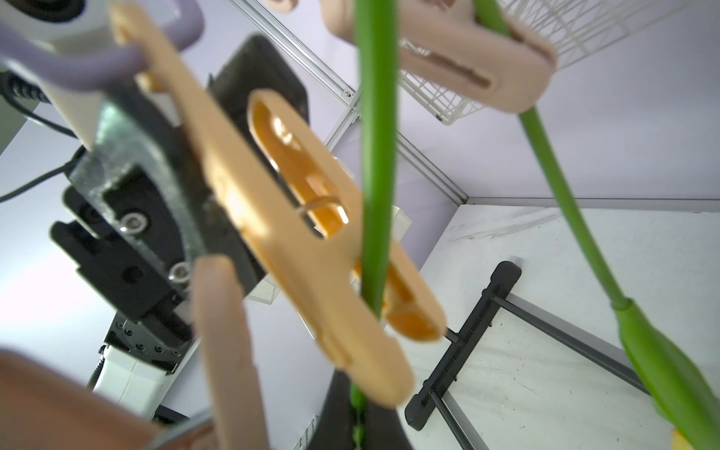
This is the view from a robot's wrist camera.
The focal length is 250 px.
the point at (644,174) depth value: 329 mm
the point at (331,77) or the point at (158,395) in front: the point at (158,395)
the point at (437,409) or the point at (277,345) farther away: the point at (277,345)
